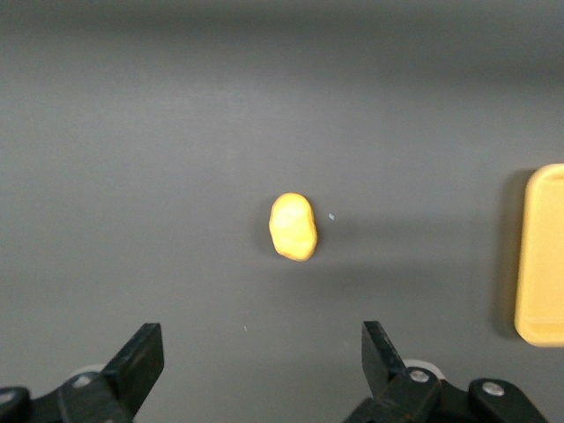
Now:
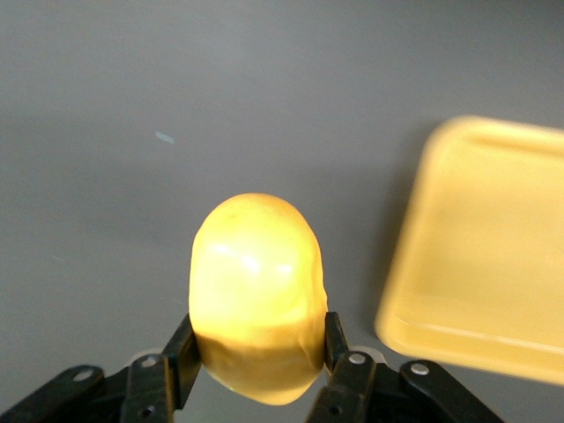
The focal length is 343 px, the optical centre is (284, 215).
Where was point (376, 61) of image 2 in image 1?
[474, 142]
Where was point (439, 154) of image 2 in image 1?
[534, 193]
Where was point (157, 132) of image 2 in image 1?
[327, 215]
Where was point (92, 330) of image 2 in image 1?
[276, 386]
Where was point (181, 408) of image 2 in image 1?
on the gripper
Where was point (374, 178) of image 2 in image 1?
[486, 218]
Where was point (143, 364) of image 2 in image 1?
on the gripper
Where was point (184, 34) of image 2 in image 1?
[344, 147]
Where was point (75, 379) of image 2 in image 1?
on the gripper
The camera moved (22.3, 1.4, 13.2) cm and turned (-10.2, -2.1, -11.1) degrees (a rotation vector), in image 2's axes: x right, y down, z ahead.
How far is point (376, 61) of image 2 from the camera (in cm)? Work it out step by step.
In image 1: (474, 142)
Lens distortion: small
Corrected for the turn = (474, 142) rotated by (10.2, 2.1, 11.1) degrees = (518, 116)
Parallax in x = 518 - 376 = 142 px
Pixels from centre = 518 - 284 = 234 px
Depth = (focal length * move right - pixels from centre * move ahead) / parallax = (343 * 22.3 - 234 * 13.2) / 142 = (7648.9 - 3088.8) / 142 = 4560.1 / 142 = 32.1 cm
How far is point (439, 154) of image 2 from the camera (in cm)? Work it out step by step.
In image 1: (534, 193)
Lens distortion: small
Corrected for the turn = (534, 193) rotated by (10.2, 2.1, 11.1) degrees = (563, 182)
Parallax in x = 563 - 439 = 124 px
Pixels from centre = 563 - 284 = 279 px
Depth = (focal length * move right - pixels from centre * move ahead) / parallax = (343 * 22.3 - 279 * 13.2) / 124 = (7648.9 - 3682.8) / 124 = 3966.1 / 124 = 32.0 cm
